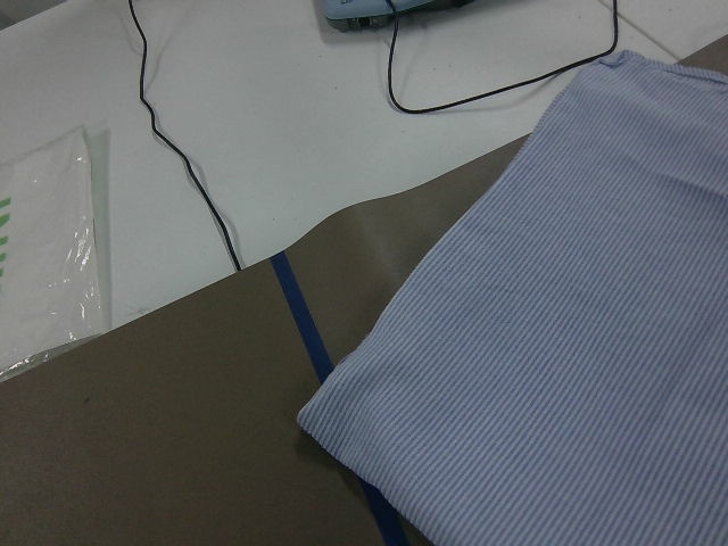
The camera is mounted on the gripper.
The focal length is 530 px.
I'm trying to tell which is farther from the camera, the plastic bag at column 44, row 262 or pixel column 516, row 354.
the plastic bag at column 44, row 262
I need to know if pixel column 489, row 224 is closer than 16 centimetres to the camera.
no
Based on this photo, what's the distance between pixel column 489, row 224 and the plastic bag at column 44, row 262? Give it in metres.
around 0.433 metres
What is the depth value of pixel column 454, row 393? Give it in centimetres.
around 25.7 centimetres
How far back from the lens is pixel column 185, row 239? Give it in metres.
around 0.498 metres
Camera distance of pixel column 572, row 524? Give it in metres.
around 0.223 metres
